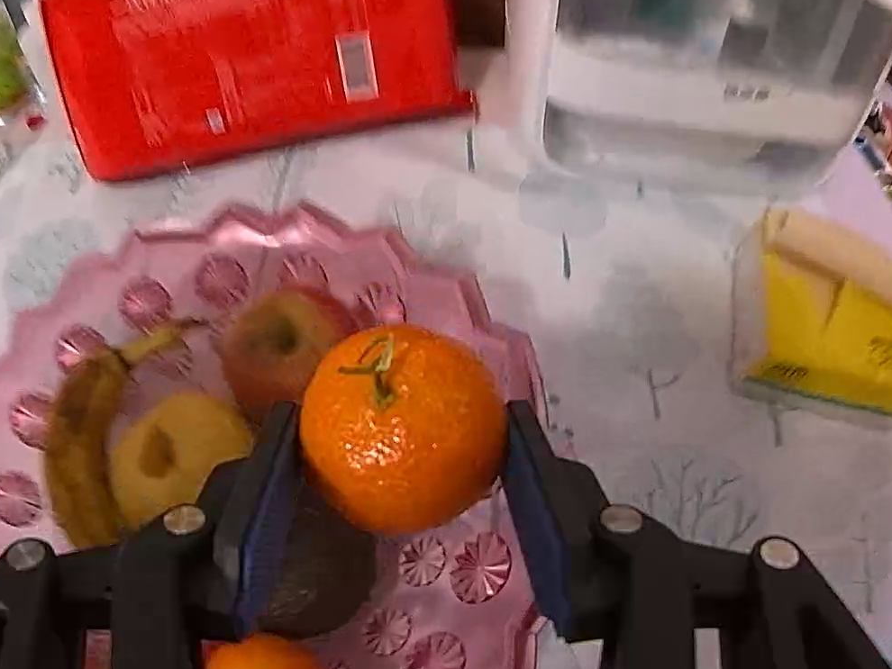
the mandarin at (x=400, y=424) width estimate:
4.1 cm
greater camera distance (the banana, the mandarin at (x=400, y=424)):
the banana
